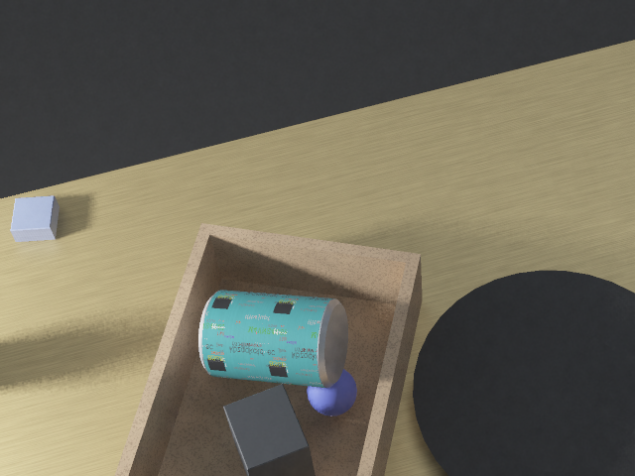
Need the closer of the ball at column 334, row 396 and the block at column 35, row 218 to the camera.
ball
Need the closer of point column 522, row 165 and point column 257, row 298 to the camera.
point column 257, row 298
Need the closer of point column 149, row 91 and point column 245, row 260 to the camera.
point column 245, row 260
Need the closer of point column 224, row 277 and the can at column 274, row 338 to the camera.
can at column 274, row 338
